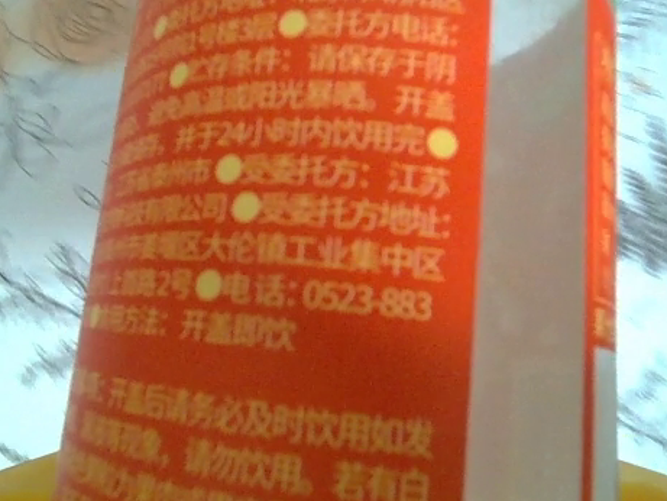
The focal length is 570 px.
Prompt: what is distance of the spot at [482, 49] to the camera
A) 53 millimetres B) 27 millimetres
Response: A

Prompt: Which of the spot at [621, 436] and the spot at [291, 180] is the camera farther from?
A) the spot at [291, 180] B) the spot at [621, 436]
Response: B

Prompt: Is the spot at [463, 32] nearer the camera than the spot at [648, 403], or is it the reverse?
A) the spot at [648, 403] B) the spot at [463, 32]
Response: B

Prompt: What is the distance between the camera and the spot at [61, 48]?
A) 151 millimetres B) 302 millimetres
Response: A

Prompt: Along the viewing direction, how far away is the spot at [26, 78]?
A) 268 millimetres B) 149 millimetres
Response: B

Prompt: How far is the spot at [61, 48] located from the spot at [26, 78]? Report lengths in mm.
Response: 13 millimetres.

Prompt: How far does the spot at [621, 436] sit from the spot at [291, 180]?
A) 394 millimetres B) 866 millimetres C) 1901 millimetres D) 180 millimetres
Response: D

